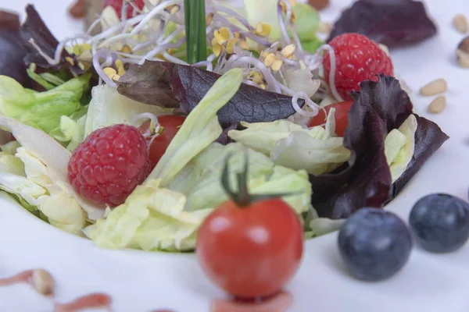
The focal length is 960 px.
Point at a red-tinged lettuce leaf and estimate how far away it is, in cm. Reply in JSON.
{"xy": [197, 87], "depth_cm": 24.9}
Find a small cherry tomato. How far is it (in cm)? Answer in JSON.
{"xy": [250, 246], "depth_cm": 18.5}
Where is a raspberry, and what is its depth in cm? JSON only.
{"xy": [109, 164], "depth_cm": 22.9}
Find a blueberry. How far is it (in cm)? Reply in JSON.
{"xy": [374, 244], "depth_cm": 20.2}
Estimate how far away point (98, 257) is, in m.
0.217
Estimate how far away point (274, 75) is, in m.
0.267
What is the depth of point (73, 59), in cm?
28.0
